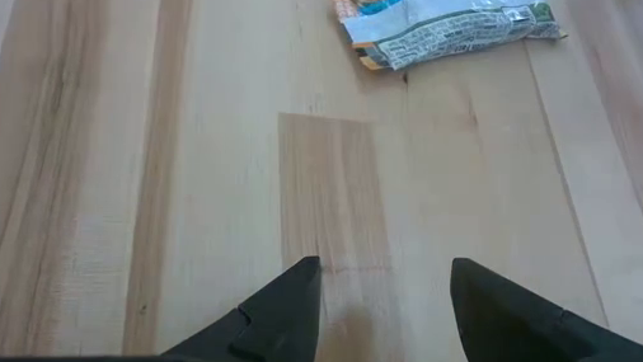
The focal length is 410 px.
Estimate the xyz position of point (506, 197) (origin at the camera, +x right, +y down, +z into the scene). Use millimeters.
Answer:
(80, 7, 173)

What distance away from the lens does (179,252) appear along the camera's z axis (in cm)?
12.9

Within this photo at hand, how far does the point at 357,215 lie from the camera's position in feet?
0.49

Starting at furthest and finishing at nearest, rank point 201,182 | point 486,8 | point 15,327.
point 486,8 → point 201,182 → point 15,327

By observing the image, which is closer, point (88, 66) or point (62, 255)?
point (62, 255)

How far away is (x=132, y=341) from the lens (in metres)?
0.12

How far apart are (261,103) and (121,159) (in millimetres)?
52

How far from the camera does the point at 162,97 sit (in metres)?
0.15

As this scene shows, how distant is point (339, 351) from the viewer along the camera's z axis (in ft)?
0.42

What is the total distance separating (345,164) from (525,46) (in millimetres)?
136

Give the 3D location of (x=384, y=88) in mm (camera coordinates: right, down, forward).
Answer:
(27, -40, 179)

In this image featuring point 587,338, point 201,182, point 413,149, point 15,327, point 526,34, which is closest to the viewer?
point 587,338

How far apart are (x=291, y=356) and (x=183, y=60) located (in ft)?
0.40

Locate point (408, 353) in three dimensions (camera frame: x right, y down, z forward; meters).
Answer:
(0.029, 0.058, 0.134)

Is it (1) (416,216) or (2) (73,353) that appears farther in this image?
(1) (416,216)

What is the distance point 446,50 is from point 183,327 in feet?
0.51

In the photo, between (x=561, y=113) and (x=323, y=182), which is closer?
(x=323, y=182)

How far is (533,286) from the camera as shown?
0.16 m

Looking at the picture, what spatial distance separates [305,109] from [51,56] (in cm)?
8.6

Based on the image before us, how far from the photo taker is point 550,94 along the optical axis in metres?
0.21

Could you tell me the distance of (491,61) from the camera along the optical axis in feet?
0.68

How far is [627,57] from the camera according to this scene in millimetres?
245

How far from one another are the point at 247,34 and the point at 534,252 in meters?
0.15
